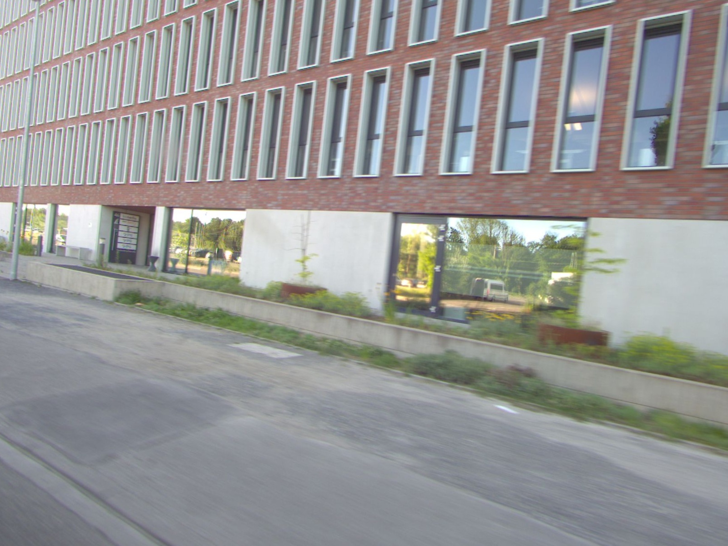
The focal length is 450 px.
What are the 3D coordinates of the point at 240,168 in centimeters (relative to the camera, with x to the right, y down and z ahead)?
(-442, -359, 1623)

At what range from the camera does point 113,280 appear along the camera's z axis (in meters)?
12.1

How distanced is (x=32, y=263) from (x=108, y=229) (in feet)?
14.3

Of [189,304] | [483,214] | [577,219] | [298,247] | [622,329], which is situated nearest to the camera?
[622,329]

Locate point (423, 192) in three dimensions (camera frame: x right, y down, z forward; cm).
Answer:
(156, -201, 1174)

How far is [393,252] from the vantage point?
12318 millimetres

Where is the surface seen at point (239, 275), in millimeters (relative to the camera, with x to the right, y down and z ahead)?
(-4274, 69, 15463)

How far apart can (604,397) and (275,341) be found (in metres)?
5.78

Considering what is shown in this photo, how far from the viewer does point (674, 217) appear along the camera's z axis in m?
8.68

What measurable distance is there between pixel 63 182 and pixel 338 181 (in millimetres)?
18200

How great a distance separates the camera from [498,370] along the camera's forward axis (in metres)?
7.20

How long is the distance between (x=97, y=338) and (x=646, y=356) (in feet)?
28.6

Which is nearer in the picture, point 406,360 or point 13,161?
point 406,360

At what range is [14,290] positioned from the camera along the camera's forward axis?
12.6m

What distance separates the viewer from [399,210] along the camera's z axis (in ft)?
39.8

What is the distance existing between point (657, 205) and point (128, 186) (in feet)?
65.0

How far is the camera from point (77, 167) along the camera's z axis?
75.1 feet

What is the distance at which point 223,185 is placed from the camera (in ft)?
53.5

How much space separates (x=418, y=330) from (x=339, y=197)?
5.75 metres

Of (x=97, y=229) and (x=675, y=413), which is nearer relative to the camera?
(x=675, y=413)

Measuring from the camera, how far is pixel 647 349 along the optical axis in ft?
23.1

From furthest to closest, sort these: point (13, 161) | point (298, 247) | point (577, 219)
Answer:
point (13, 161) > point (298, 247) > point (577, 219)

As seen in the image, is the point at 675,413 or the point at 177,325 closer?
the point at 675,413
